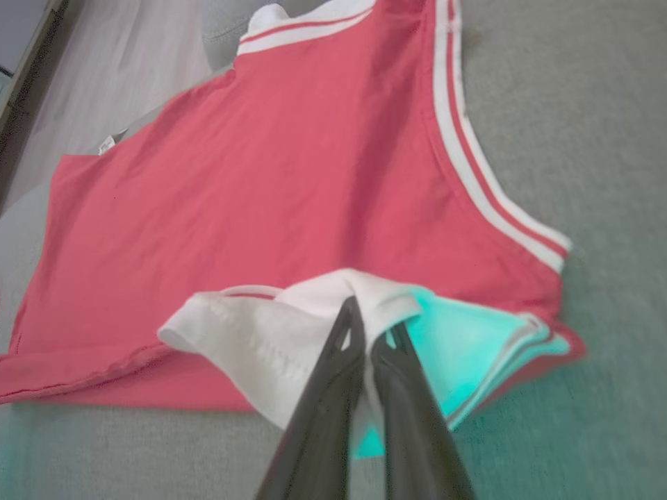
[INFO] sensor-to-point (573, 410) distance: 0.11 meters
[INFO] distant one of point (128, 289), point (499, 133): point (128, 289)
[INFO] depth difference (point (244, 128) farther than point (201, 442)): 0.07 meters
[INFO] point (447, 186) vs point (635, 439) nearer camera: point (635, 439)
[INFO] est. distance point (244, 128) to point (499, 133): 0.18 meters
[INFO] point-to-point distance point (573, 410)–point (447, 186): 0.11 meters
